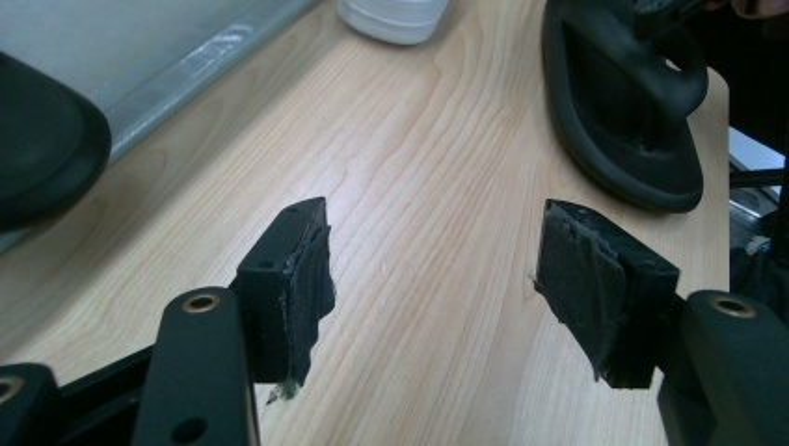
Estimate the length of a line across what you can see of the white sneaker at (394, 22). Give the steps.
Physical size ≈ 6.8 cm
Edges: (348, 22), (438, 22)
Size in the image = 438 − 348 = 90 px
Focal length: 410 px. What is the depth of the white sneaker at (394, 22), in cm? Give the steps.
Distance from the camera = focal length × physical size / size in the image = 410 × 6.8 / 90 = 31.0 cm
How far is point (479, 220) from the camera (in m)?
0.252
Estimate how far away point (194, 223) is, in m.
0.212
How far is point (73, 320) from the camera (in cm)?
17.7
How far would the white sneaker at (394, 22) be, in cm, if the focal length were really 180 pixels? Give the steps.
Distance from the camera = focal length × physical size / size in the image = 180 × 6.8 / 90 = 13.6 cm
